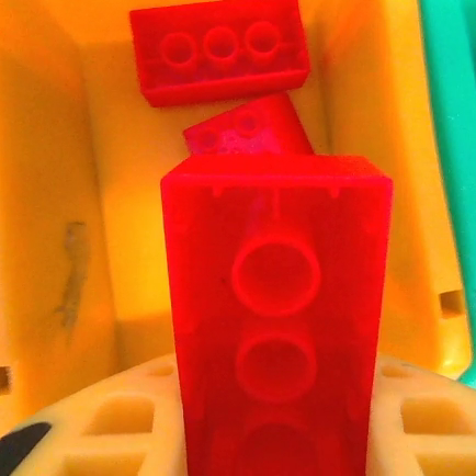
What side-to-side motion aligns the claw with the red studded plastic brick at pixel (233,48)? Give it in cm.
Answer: 1.6 centimeters left
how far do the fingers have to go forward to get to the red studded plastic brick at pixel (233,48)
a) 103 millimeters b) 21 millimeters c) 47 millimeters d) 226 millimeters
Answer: a
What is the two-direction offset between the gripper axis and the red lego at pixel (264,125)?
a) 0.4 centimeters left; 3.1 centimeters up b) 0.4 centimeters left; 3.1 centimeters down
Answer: a
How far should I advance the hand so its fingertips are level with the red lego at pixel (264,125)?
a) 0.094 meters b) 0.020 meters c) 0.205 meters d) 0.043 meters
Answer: a
